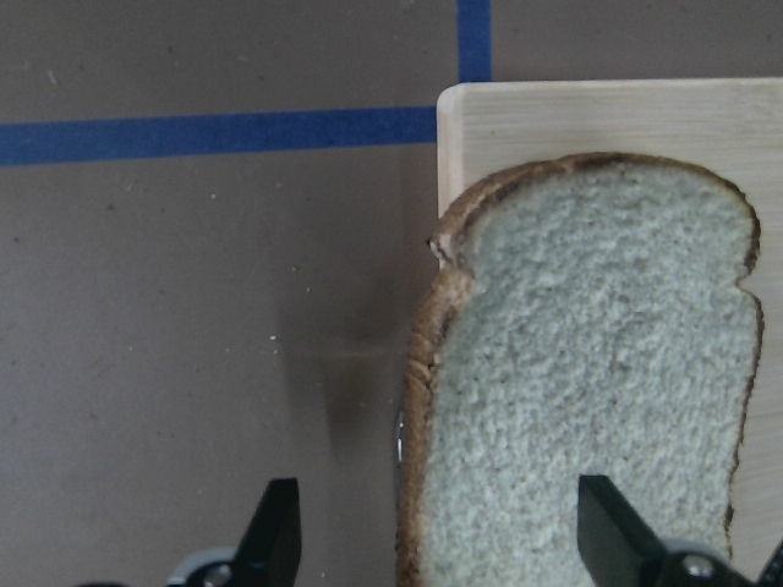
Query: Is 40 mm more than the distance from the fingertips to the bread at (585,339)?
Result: no
